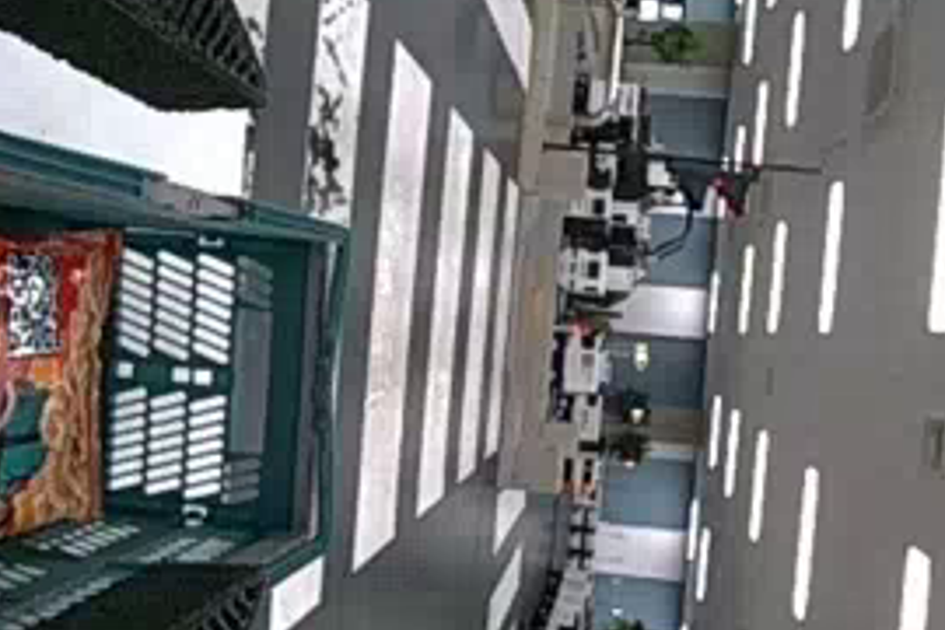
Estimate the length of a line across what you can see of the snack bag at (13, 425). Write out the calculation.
True size ≈ 14.3 cm
Endpoints: (11, 532), (19, 242)
Size in the image = sqrt((19 - 11)^2 + (532 - 242)^2) = 290 px
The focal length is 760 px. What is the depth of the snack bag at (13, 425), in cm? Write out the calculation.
Depth = focal length * true size / size in the image = 760 * 14.3 / 290 = 37.5 cm
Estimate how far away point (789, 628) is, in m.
6.708
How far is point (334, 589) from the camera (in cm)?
300.0
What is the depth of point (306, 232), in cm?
42.3
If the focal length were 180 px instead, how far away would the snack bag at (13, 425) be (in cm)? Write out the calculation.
Depth = focal length * true size / size in the image = 180 * 14.3 / 290 = 8.9 cm
